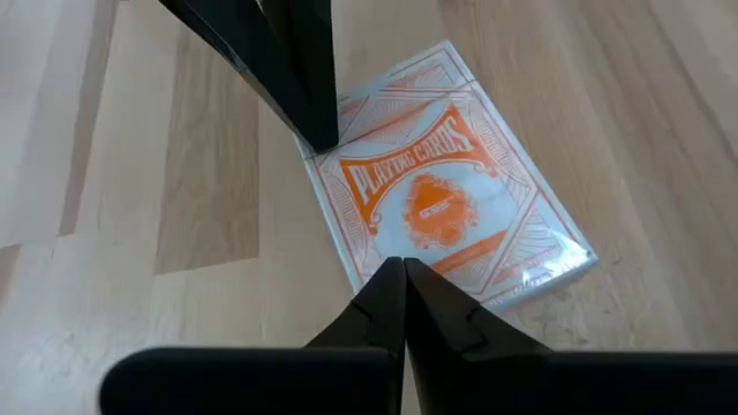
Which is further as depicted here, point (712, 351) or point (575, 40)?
point (575, 40)

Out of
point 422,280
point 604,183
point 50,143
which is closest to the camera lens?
point 422,280

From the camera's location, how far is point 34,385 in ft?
0.43

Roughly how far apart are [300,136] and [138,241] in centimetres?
7.3

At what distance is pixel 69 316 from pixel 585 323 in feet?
0.56

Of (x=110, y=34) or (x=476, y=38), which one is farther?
(x=110, y=34)

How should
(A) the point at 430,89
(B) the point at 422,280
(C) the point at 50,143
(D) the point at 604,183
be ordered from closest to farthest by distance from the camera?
(B) the point at 422,280 → (D) the point at 604,183 → (A) the point at 430,89 → (C) the point at 50,143

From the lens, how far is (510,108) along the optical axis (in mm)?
126

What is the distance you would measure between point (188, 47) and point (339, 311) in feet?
0.44

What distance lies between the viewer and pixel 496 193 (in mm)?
115

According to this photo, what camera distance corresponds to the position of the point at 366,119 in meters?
0.14

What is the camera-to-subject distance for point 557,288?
10.6cm

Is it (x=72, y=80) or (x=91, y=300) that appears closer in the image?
(x=91, y=300)

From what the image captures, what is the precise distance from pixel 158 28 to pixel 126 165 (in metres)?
0.07

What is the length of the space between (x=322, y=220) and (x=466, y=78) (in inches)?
2.75

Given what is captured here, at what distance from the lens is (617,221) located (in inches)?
4.26

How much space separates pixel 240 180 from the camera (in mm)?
139

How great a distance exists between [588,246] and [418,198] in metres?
0.05

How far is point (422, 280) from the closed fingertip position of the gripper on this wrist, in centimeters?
2.0

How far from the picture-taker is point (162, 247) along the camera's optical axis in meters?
0.14

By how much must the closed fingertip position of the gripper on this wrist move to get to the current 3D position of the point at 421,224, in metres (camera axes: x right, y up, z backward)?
(0.005, 0.014, -0.007)

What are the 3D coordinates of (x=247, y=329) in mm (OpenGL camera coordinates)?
(-38, -37, -116)

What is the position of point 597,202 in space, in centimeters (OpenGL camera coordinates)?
(6.8, 0.2, -11.1)

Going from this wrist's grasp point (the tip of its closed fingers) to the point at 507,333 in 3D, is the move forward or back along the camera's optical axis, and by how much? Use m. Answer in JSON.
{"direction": "back", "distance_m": 0.046}

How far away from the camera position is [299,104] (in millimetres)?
123

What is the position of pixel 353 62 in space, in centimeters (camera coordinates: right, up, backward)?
(-0.6, 5.6, -14.5)

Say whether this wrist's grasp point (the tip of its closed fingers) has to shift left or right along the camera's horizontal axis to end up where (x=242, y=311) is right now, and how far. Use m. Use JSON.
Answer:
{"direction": "left", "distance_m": 0.051}
